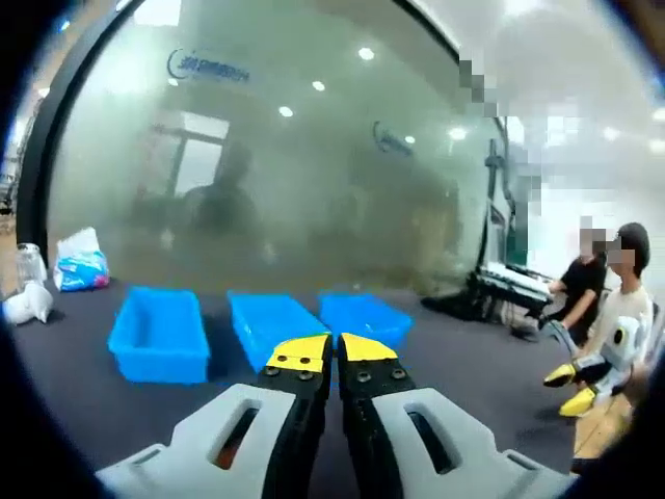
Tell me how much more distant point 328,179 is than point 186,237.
about 0.182 meters

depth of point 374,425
about 0.045 meters

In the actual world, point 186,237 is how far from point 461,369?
about 0.611 meters

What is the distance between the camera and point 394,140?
about 0.699 meters

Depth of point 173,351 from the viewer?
about 0.154 meters

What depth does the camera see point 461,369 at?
about 0.296 meters

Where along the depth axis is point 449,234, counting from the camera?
about 1.014 meters

